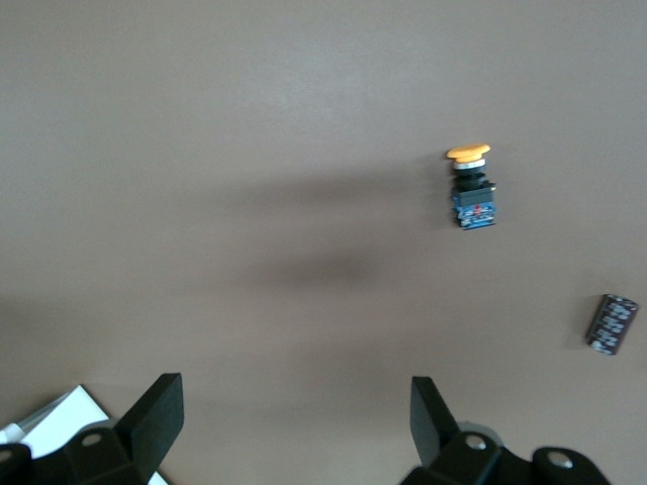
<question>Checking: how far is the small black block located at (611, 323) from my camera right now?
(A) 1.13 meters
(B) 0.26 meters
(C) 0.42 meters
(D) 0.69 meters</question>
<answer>(C)</answer>
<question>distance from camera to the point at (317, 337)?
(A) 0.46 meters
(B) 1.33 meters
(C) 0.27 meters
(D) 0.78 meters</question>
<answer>(A)</answer>
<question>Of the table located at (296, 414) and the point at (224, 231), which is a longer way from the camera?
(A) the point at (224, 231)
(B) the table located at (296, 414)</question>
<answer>(B)</answer>
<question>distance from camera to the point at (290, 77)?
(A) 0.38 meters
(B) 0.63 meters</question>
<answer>(A)</answer>
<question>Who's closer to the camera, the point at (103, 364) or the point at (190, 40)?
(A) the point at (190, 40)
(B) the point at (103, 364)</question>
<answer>(A)</answer>
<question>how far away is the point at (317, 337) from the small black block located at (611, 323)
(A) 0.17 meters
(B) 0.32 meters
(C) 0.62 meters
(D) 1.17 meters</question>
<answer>(B)</answer>
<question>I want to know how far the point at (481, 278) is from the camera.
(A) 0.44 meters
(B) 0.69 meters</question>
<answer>(A)</answer>
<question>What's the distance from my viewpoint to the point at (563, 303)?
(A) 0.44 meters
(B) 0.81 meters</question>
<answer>(A)</answer>
